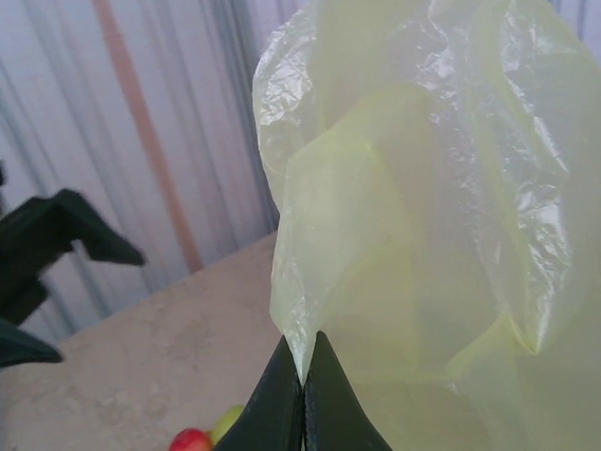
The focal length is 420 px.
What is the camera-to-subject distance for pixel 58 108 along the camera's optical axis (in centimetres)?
75.9

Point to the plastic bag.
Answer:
[439, 226]

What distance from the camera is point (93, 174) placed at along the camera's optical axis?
0.83 meters

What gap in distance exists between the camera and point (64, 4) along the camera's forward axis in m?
0.71

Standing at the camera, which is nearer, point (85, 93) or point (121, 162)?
point (85, 93)

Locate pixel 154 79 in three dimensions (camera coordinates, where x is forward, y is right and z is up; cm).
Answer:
(83.7, -29.8, 29.8)

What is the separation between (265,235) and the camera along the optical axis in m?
1.12

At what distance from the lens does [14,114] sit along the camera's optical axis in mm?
725

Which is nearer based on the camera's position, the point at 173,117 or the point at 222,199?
the point at 173,117

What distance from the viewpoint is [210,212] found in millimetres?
1009

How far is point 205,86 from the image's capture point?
2.947 feet

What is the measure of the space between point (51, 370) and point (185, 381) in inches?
11.27

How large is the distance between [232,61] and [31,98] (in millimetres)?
403

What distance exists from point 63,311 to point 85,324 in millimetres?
57

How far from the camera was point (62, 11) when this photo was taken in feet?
2.34

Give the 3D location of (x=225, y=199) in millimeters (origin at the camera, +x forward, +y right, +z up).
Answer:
(1019, -184, 65)

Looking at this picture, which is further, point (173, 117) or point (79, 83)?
point (173, 117)

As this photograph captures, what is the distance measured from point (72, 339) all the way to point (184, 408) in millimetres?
346
